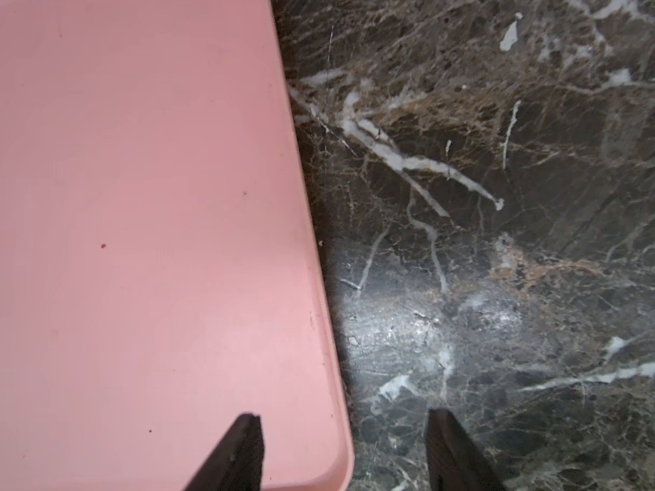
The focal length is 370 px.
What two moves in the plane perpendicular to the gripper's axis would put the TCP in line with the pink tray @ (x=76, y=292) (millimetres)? Left 142 mm / down 31 mm.
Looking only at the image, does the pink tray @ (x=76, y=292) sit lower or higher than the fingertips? Higher.
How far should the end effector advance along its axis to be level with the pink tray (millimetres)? Around 97 mm.
